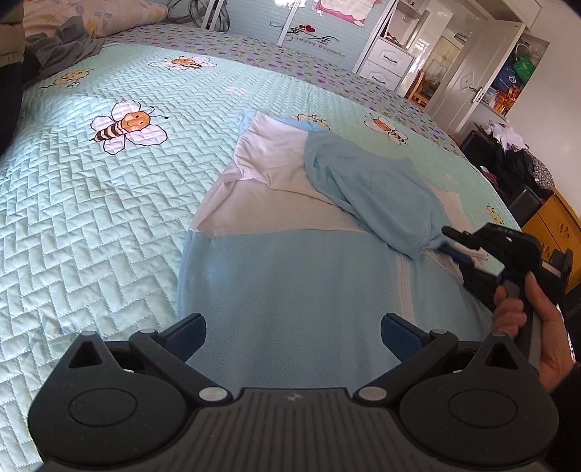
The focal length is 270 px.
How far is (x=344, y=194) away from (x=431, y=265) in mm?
149

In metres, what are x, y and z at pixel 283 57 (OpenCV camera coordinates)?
(-0.044, -0.825, 0.938)

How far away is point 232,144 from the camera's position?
1.159 feet

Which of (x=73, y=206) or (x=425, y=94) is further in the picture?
(x=425, y=94)

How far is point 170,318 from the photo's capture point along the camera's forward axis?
182mm

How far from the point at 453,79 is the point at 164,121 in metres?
3.265

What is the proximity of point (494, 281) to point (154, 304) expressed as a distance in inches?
14.26

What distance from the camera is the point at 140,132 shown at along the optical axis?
0.303m

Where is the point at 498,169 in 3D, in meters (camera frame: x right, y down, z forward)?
(1.408, -0.573, 1.422)

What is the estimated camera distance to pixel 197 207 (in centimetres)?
25.8

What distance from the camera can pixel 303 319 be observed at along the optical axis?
0.706 feet

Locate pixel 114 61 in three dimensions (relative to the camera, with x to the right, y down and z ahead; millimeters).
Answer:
(-465, -499, 459)

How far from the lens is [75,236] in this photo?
0.606ft

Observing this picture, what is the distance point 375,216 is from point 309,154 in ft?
0.445

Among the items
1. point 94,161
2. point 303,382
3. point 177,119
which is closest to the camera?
point 303,382

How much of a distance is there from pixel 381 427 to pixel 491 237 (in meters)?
0.299

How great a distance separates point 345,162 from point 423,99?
15.589ft

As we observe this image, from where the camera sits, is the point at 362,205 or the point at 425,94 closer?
the point at 362,205

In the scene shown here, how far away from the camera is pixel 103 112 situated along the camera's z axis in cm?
30.3

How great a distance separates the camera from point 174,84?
43.3 cm

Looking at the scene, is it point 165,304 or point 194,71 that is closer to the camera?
point 165,304

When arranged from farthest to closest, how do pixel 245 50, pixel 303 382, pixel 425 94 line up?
pixel 425 94 → pixel 245 50 → pixel 303 382

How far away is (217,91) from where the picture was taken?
1.518ft
